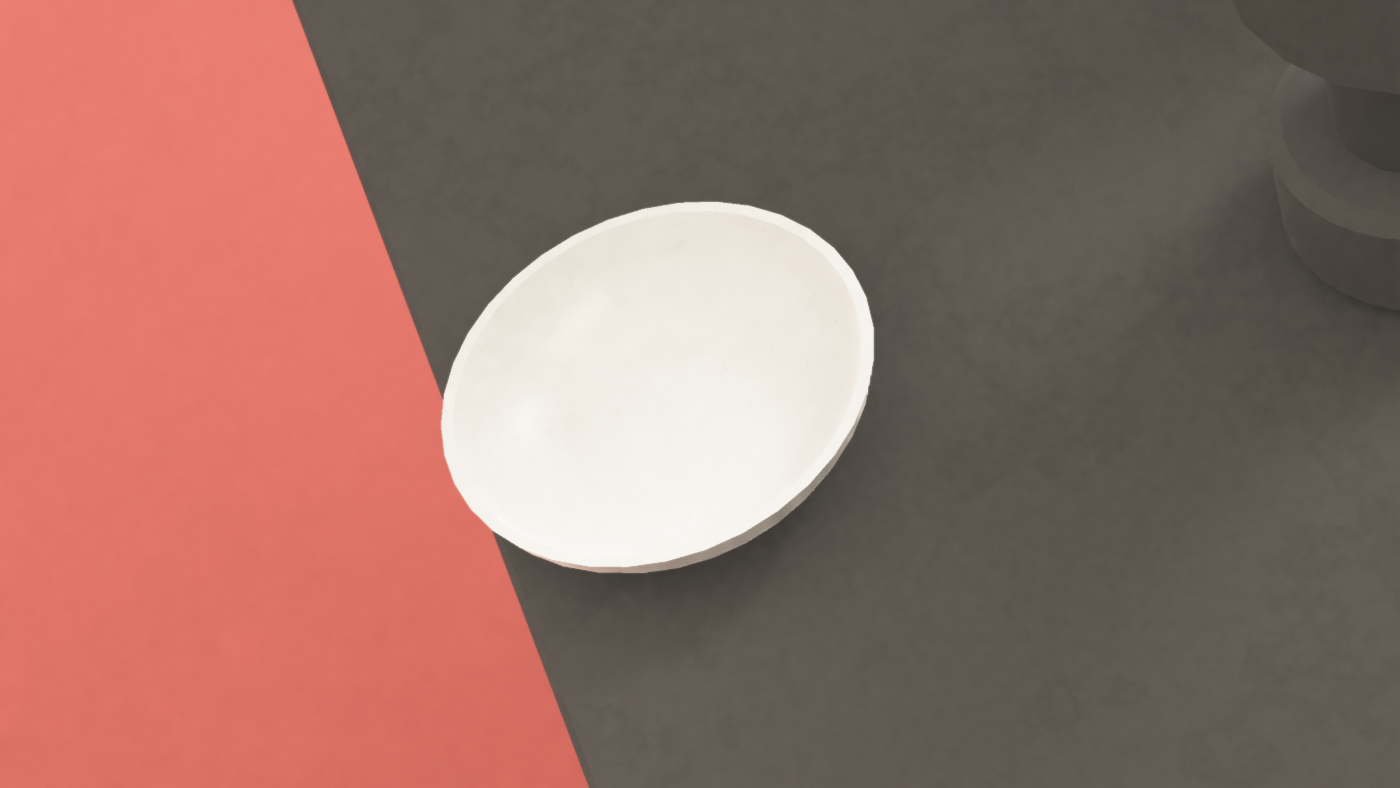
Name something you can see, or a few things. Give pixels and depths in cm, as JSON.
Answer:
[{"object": "bowl", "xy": [659, 387], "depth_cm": 75.7}]

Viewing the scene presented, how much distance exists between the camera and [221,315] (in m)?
1.897

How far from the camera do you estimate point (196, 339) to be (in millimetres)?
1890

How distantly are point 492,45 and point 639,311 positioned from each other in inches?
4.87

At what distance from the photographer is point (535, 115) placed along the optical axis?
833mm

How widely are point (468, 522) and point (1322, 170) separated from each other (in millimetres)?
1086

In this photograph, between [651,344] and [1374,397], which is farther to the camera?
[651,344]

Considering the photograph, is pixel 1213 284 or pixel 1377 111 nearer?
pixel 1377 111

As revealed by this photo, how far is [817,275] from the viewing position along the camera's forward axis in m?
0.744

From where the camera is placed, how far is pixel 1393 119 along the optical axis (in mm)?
677

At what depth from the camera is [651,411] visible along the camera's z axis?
75.3cm

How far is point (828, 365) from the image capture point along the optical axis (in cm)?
73.9

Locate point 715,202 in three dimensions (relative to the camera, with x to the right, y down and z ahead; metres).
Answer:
(0.004, -0.048, 0.759)

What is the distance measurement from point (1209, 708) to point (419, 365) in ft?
3.931

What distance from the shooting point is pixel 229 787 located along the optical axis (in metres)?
1.677

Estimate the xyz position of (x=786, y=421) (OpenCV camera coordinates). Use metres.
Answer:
(0.021, 0.007, 0.739)

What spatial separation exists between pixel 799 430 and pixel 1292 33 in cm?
15.9
